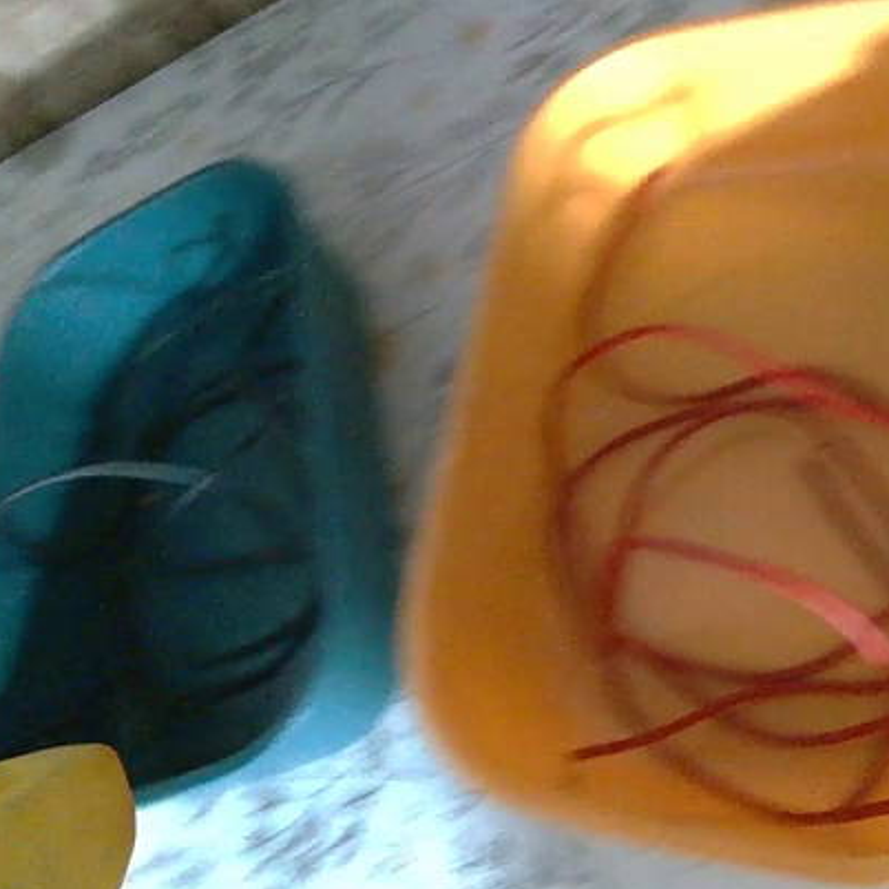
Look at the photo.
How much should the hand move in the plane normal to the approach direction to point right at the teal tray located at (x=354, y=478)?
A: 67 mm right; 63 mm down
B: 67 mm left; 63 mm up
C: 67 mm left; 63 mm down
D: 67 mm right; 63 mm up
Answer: C
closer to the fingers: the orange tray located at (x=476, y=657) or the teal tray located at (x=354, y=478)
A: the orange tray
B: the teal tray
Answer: A
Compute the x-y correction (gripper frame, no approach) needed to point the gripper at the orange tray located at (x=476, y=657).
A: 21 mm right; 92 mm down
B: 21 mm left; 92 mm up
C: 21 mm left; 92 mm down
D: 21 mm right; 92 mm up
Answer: C
